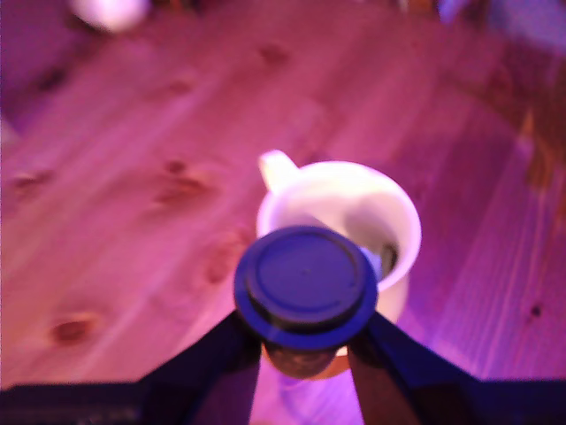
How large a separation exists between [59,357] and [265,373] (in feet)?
0.44

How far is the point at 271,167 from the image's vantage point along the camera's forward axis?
25.4cm

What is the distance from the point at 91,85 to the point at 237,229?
0.783 ft

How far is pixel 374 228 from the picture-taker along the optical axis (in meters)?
0.26

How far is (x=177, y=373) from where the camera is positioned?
3.30 inches

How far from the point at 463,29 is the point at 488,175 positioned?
0.697ft

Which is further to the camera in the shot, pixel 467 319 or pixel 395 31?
pixel 395 31

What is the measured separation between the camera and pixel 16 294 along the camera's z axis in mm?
287

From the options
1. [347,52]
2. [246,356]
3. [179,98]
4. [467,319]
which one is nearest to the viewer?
[246,356]

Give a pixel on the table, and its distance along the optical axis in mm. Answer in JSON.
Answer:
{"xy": [133, 177], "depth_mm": 345}

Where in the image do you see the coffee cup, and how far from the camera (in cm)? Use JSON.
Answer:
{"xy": [349, 217], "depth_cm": 25.9}

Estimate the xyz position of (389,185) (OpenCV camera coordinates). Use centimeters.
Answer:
(5.9, -1.5, 22.0)

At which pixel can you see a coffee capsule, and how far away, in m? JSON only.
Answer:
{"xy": [305, 285], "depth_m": 0.092}

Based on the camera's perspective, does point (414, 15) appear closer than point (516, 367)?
No

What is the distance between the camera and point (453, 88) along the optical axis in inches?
15.66

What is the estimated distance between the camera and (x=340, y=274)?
9.5cm

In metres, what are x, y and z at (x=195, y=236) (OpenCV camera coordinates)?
(-0.066, 0.019, 0.310)

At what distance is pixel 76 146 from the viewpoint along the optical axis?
1.204 ft

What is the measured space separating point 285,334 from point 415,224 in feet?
0.45

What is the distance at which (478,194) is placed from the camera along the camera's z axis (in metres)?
0.33
